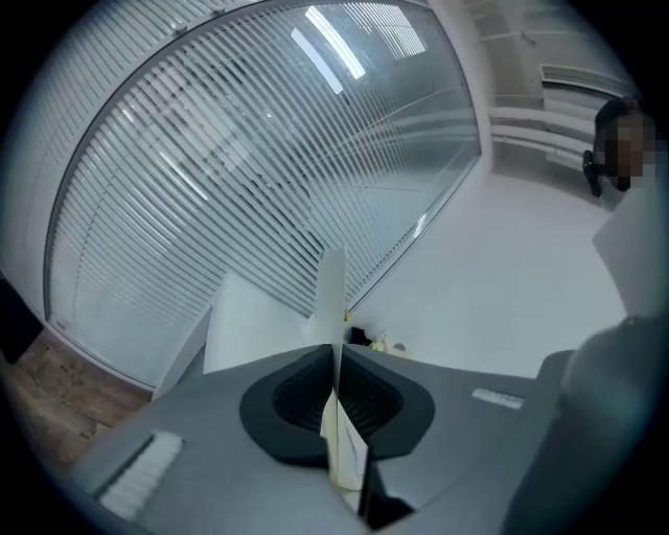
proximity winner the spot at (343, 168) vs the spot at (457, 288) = spot at (343, 168)
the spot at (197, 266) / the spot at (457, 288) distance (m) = 1.11
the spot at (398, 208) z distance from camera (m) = 0.63
